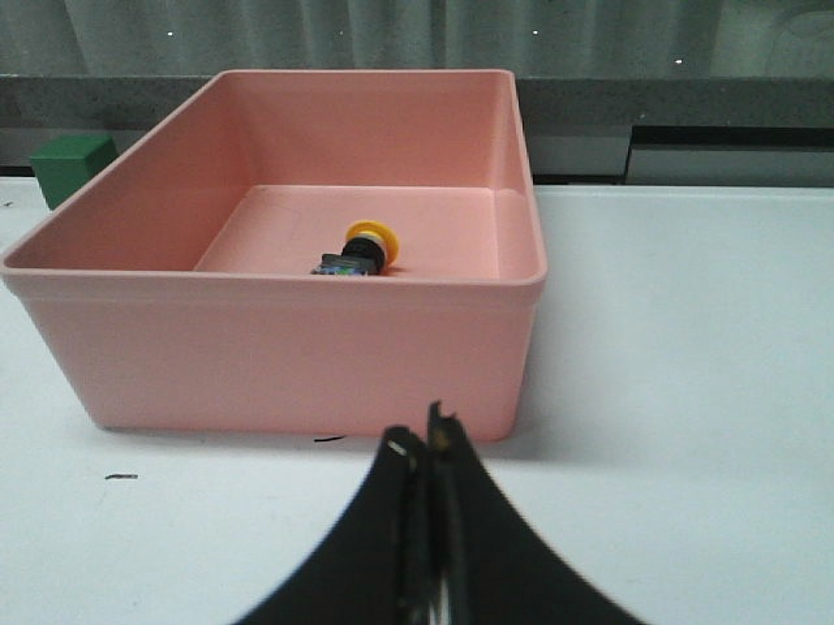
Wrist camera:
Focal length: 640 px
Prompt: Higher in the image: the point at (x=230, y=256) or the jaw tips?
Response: The point at (x=230, y=256)

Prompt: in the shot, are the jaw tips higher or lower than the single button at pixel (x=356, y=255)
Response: Lower

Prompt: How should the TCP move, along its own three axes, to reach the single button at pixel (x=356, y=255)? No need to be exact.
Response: 4 centimetres to the left, 5 centimetres down, 30 centimetres forward

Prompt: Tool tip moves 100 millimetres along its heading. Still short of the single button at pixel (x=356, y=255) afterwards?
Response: Yes

